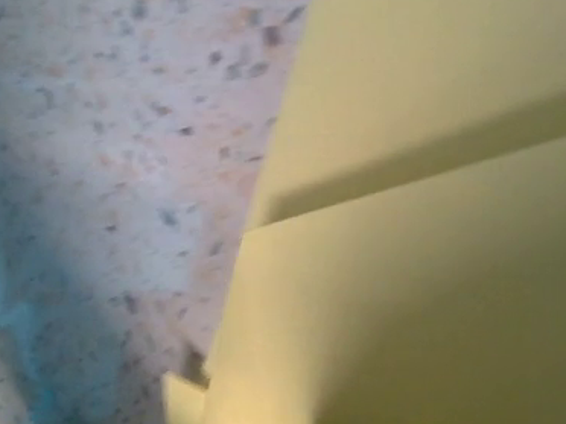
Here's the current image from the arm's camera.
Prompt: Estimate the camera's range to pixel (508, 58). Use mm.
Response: Approx. 63mm.

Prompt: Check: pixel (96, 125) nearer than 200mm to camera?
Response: Yep.

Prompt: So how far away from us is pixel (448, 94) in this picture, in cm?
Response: Approx. 6.9cm.

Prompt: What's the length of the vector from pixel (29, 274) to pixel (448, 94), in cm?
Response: Approx. 12.4cm.

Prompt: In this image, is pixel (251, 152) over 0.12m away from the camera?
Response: Nope.

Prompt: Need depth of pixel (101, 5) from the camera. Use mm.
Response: Approx. 108mm.

